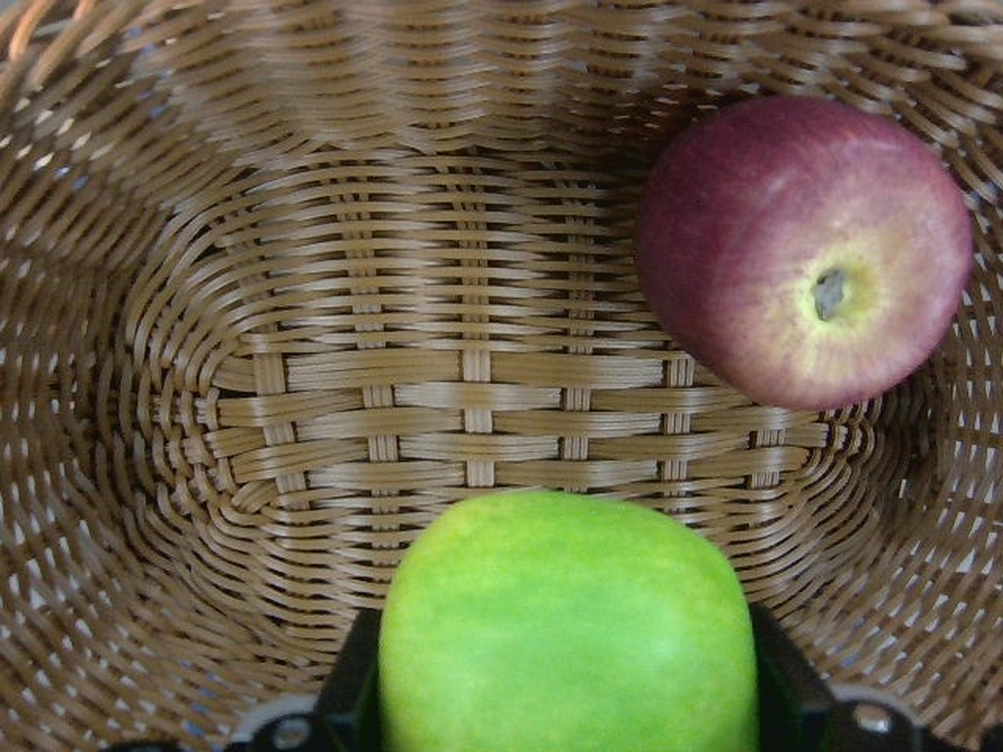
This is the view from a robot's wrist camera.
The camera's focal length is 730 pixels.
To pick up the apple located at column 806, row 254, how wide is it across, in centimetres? ~7.9cm
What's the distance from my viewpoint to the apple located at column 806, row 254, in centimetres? ~16.3cm
